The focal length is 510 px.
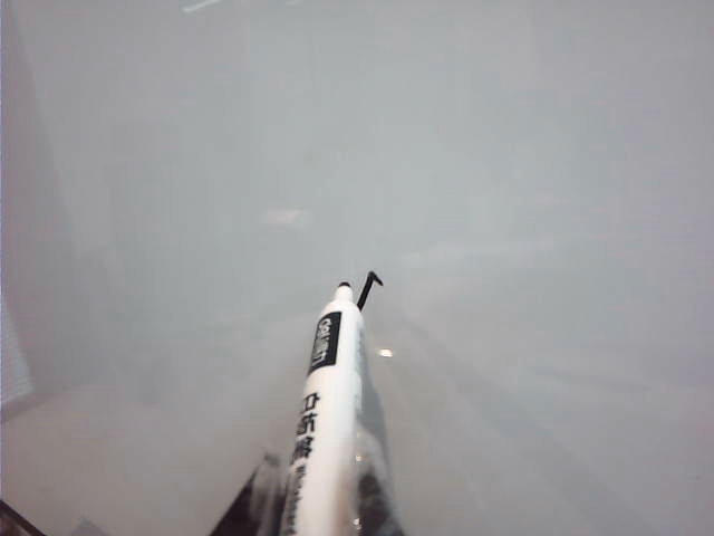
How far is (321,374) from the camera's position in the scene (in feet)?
0.386

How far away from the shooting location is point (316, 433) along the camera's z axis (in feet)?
0.325

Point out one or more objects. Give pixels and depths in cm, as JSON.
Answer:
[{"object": "pen", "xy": [329, 403], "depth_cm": 10.7}]
